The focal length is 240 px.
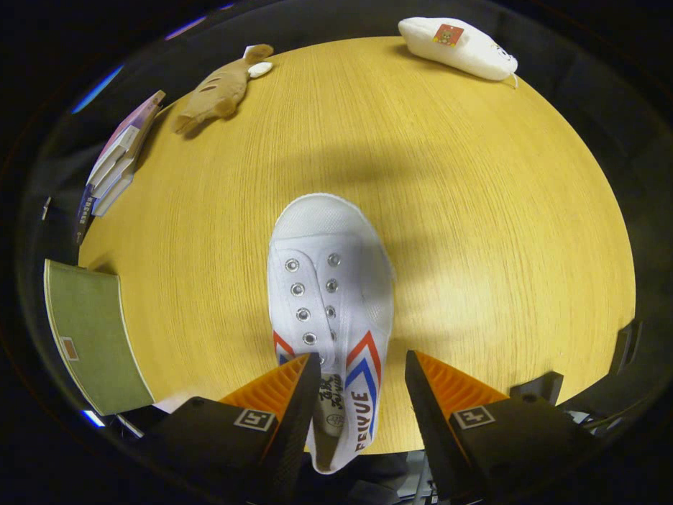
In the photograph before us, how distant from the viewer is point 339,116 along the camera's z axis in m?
0.23

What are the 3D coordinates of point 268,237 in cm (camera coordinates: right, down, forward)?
(-6.4, -1.6, 21.5)

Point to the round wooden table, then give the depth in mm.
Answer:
[474, 211], 176 mm

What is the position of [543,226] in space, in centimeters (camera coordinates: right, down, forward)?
(19.1, -3.1, 15.6)

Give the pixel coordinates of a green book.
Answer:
[90,341]

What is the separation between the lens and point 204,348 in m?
0.21

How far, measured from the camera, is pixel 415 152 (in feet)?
0.66

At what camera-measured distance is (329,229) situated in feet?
0.52

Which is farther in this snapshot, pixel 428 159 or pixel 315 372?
pixel 428 159

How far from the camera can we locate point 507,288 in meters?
0.16

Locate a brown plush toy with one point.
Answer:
(219, 89)

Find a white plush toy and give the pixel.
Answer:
(459, 46)

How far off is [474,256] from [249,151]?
0.27 meters

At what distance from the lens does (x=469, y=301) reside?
0.16 metres

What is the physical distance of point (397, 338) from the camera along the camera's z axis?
0.17m

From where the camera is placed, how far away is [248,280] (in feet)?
0.70

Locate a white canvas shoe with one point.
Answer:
[329, 298]

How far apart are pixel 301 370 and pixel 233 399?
0.05 metres

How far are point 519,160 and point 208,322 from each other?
383mm

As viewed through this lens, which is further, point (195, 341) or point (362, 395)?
point (195, 341)

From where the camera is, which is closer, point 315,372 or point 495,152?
point 315,372

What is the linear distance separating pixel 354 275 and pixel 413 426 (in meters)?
0.17
